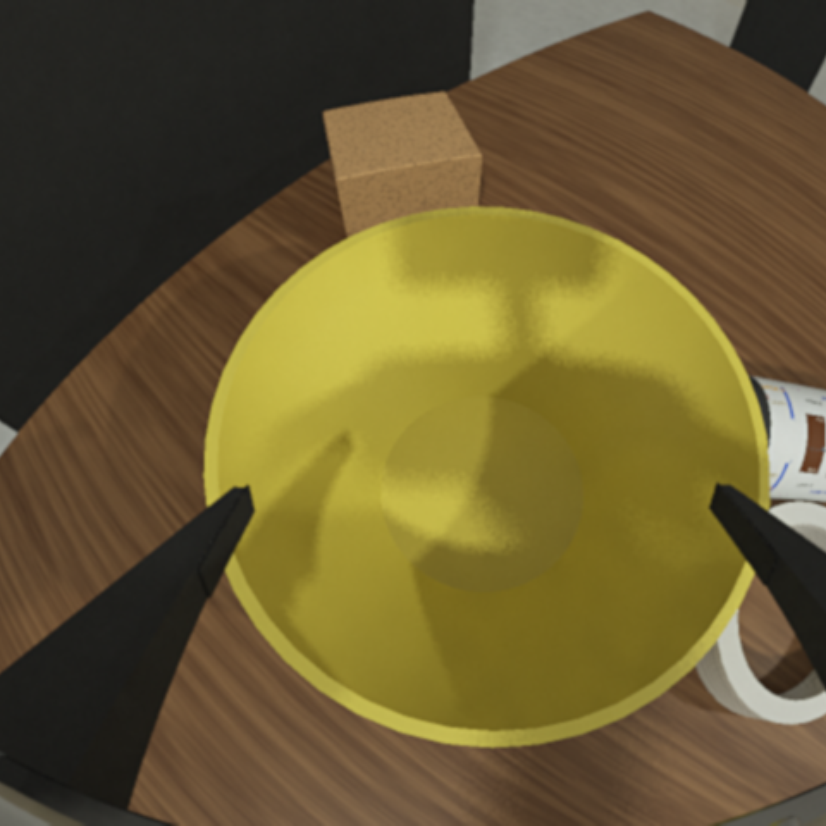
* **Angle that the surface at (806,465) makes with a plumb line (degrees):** 44
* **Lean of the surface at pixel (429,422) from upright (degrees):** 89
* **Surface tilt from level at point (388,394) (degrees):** 55
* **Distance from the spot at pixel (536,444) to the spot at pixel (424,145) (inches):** 5.8
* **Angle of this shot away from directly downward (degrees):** 25
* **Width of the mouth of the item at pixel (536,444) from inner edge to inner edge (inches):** 6.4
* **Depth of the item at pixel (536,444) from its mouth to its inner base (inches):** 2.7
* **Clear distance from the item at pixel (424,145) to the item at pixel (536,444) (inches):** 2.1
